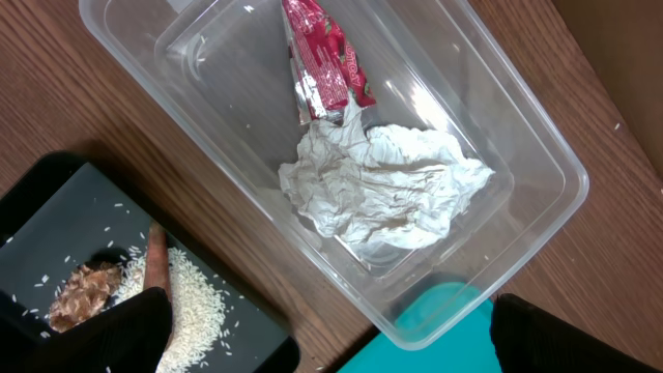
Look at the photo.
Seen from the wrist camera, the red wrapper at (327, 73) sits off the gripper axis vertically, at 3.6 centimeters up.
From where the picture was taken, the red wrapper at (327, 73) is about 27.1 centimeters away.
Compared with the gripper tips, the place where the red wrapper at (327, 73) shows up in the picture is higher.
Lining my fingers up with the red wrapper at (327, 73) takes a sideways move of 0.4 centimeters to the left.
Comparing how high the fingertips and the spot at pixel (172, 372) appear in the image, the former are higher.
